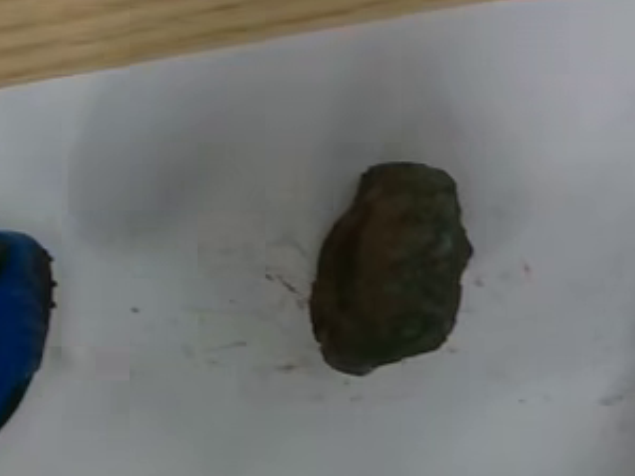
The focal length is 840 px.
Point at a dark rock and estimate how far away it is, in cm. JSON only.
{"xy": [396, 256], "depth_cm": 10.6}
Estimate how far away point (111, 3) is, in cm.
11.1
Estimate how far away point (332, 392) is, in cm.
13.7
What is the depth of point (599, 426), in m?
0.135
